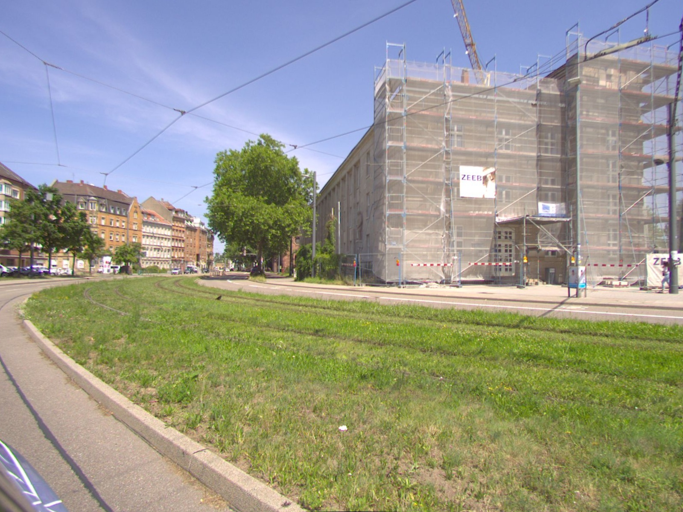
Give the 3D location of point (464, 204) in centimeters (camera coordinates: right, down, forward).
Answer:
(810, -331, 2780)

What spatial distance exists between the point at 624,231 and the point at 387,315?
2420 cm

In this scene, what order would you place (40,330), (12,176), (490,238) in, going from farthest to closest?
1. (12,176)
2. (490,238)
3. (40,330)

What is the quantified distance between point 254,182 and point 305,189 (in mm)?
6776

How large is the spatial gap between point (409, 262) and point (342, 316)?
15.6 meters

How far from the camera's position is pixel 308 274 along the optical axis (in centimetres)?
3584

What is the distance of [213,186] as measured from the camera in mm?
53390

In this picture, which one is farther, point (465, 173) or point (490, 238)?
point (490, 238)

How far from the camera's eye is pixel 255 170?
5527 centimetres

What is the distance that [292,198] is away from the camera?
57.7 metres

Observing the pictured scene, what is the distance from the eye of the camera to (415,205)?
89.4 ft

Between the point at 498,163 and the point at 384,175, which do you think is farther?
the point at 498,163

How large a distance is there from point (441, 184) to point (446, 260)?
4.64 meters

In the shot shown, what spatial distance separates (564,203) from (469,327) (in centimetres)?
2194

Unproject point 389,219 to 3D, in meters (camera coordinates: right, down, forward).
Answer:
(2.91, -2.09, 25.41)

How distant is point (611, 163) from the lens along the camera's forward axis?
26630 millimetres

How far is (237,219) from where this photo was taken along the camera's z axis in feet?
150

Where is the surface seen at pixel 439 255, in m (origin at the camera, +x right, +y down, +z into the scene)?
(6.38, -0.01, 27.43)

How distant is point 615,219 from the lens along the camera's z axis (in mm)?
26858

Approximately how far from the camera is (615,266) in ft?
75.5

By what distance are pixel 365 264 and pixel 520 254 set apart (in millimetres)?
13010

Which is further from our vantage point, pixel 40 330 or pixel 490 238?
pixel 490 238

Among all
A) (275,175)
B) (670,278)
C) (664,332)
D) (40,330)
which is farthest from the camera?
(275,175)
